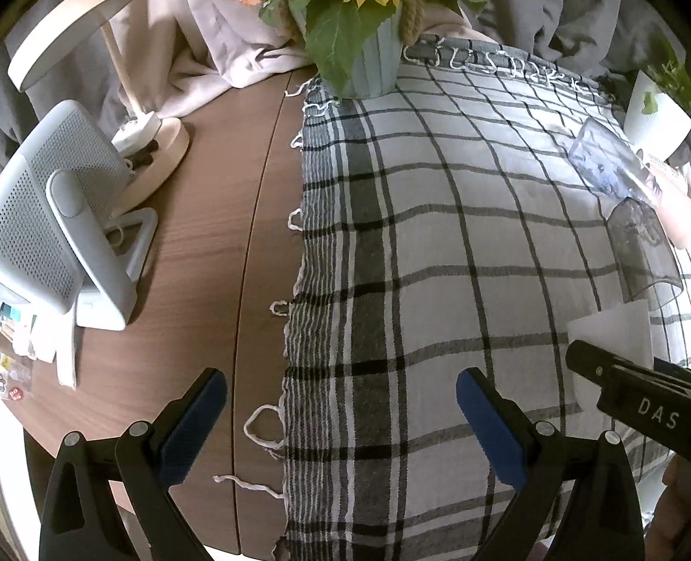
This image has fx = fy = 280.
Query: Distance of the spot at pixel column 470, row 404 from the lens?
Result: 91 mm
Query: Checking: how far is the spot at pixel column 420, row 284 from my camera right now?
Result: 189 mm
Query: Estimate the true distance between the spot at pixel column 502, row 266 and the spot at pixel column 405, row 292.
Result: 80 mm
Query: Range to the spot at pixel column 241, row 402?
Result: 172 mm
